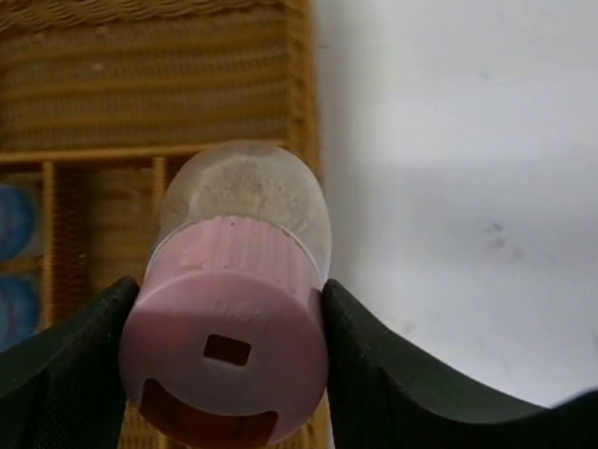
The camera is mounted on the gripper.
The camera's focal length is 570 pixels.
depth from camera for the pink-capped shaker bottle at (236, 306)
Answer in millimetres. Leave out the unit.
117
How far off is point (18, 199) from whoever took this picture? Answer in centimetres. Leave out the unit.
37.9
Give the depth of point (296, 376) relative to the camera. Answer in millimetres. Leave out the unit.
122
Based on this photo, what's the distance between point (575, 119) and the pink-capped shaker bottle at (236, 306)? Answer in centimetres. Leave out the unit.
33.7
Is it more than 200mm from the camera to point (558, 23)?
Yes
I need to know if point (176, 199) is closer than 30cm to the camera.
Yes
